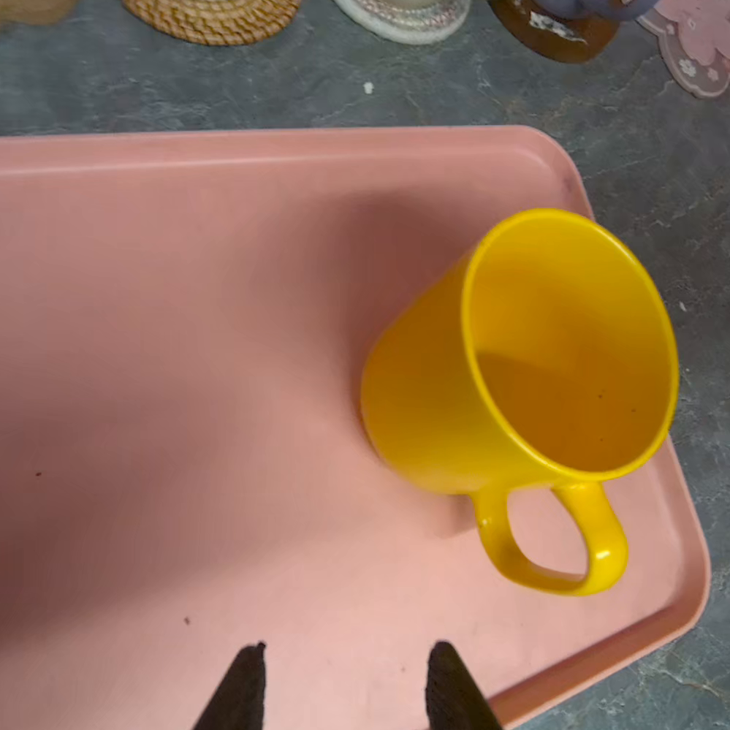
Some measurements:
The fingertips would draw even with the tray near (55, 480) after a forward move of 0.09 m.
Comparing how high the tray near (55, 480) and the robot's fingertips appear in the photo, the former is higher.
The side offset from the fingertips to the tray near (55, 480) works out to 0.11 m left.
